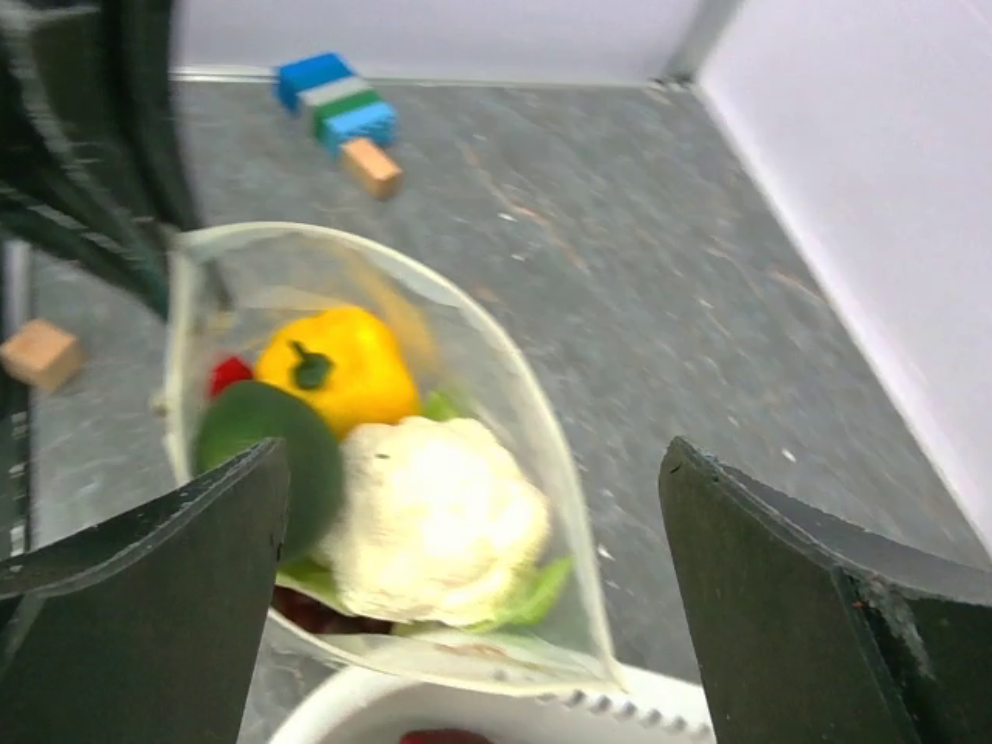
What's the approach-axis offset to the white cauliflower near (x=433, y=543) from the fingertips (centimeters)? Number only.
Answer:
3.4
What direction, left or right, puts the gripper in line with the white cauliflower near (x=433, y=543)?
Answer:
left
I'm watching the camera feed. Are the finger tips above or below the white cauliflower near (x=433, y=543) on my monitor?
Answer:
above
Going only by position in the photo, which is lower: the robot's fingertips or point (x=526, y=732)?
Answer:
point (x=526, y=732)
